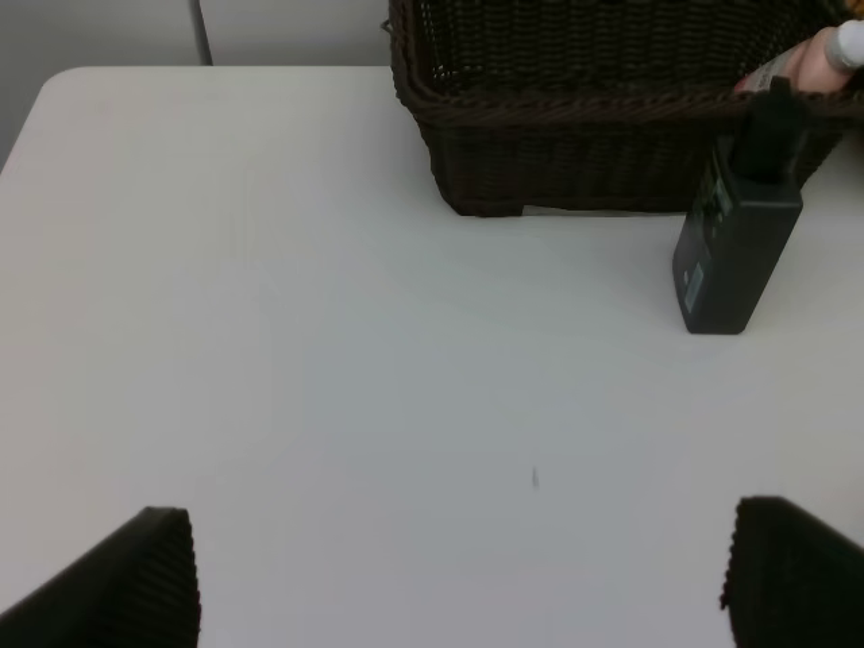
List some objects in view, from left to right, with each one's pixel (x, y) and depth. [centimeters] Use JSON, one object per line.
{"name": "dark brown wicker basket", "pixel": [566, 104], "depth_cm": 45.6}
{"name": "black rectangular bottle", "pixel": [747, 205], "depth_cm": 40.3}
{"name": "pink bottle", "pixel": [825, 62], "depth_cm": 48.7}

